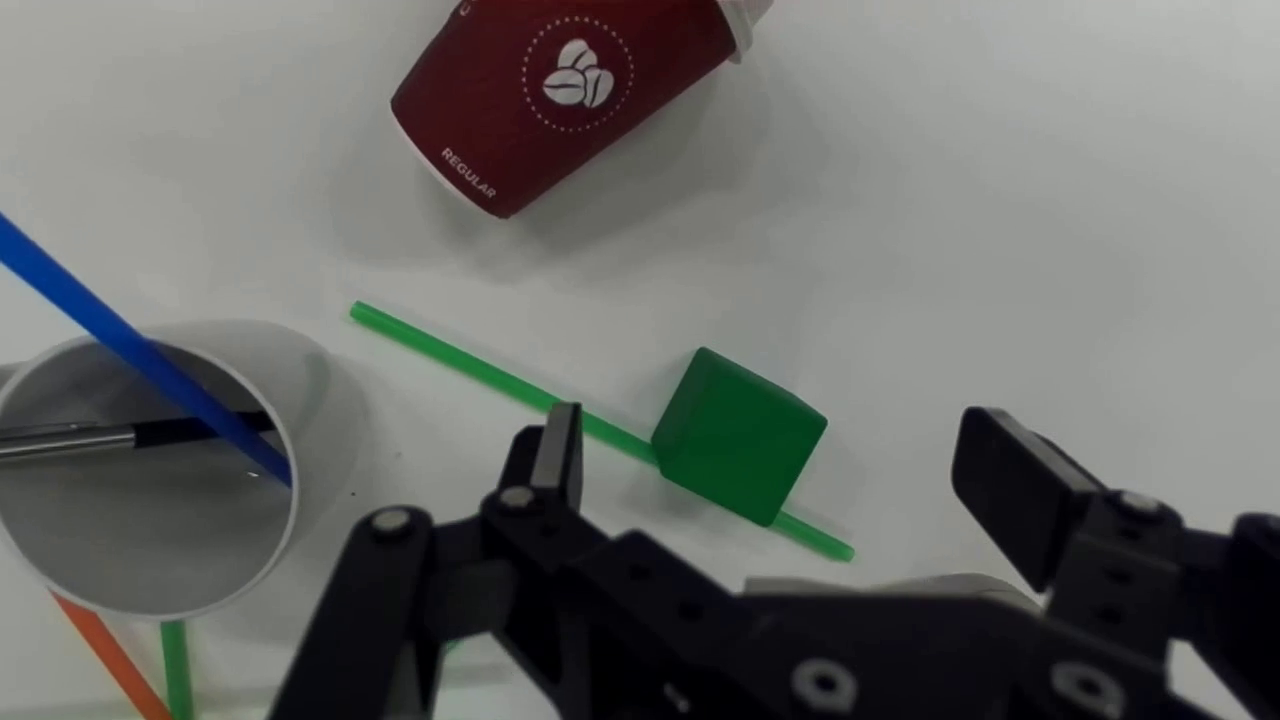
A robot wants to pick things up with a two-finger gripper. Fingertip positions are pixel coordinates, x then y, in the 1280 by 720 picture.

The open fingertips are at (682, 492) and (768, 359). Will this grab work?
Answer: Yes

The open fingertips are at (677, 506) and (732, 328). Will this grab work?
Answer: Yes

